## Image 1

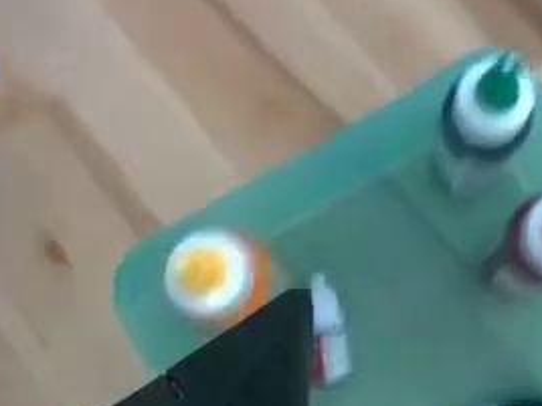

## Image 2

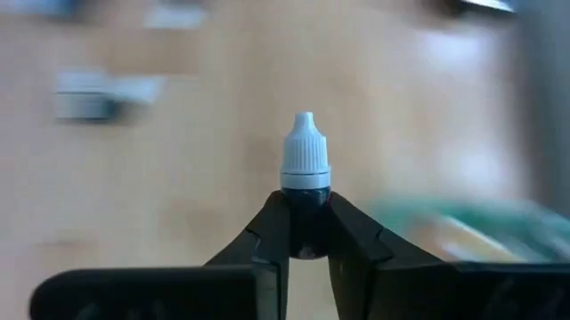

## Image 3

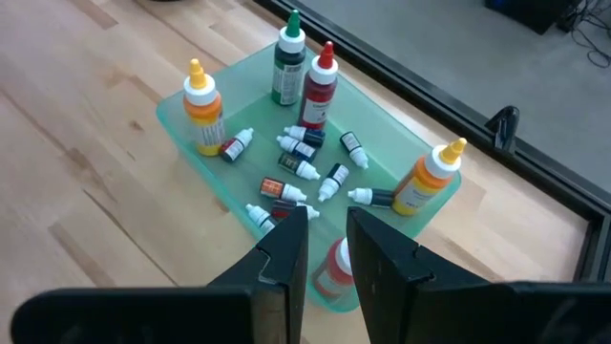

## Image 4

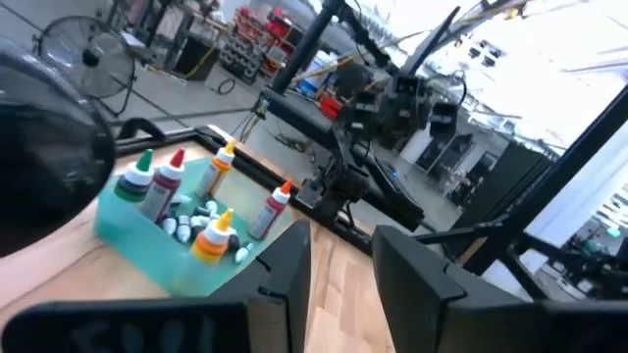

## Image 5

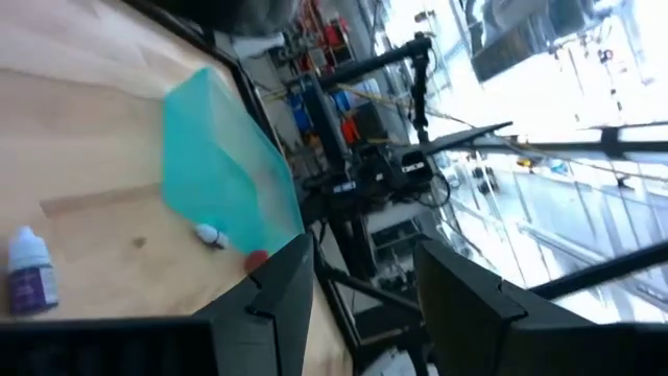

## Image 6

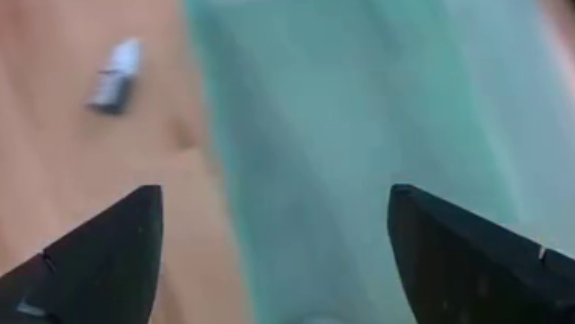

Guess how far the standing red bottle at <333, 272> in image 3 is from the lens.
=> Roughly 23.6 cm
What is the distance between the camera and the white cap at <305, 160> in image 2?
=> Roughly 9.4 cm
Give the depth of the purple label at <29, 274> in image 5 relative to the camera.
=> Roughly 15.9 cm
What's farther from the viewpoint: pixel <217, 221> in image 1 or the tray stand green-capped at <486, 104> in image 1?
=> Pixel <217, 221> in image 1
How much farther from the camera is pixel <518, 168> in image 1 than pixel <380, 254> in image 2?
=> 24.8 cm
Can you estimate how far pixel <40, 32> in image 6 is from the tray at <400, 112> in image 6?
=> Roughly 23.4 cm
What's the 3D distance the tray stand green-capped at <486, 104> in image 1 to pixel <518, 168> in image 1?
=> Roughly 10.3 cm
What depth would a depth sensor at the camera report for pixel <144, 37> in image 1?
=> Roughly 36.2 cm
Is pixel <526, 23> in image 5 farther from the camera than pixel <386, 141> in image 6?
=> Yes
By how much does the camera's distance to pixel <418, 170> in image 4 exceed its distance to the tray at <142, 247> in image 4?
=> Roughly 418.5 cm
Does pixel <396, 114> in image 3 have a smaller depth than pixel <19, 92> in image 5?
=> No
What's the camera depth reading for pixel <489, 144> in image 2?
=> Roughly 34.2 cm
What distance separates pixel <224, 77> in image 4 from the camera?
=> Roughly 468.8 cm
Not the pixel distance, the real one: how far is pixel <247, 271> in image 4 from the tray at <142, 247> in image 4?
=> Roughly 34.3 cm
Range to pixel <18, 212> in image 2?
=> Roughly 22.0 cm
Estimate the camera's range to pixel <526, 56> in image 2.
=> Roughly 36.8 cm
